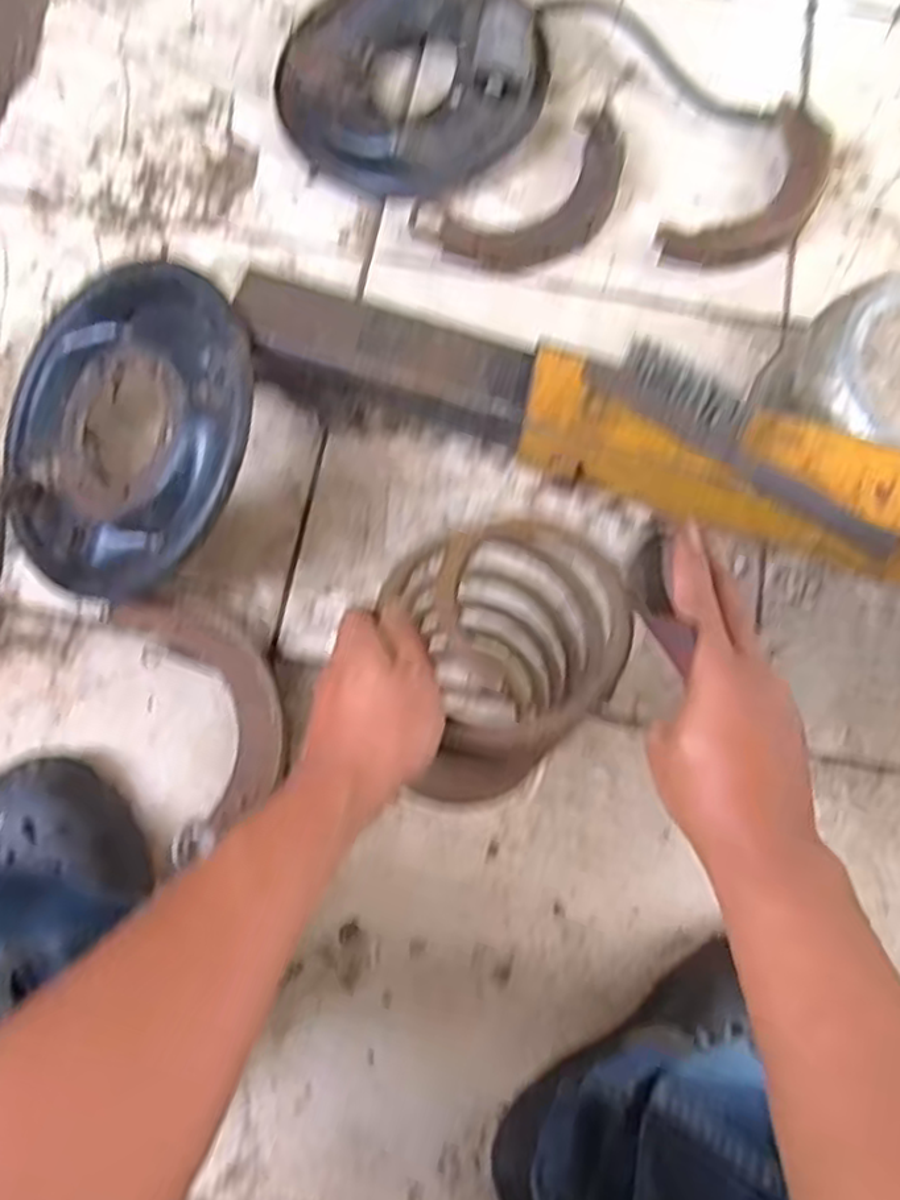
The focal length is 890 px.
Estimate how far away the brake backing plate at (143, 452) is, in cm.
71.6
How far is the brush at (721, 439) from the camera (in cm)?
60.7
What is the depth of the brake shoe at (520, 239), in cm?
86.5
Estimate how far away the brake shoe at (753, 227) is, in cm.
87.1
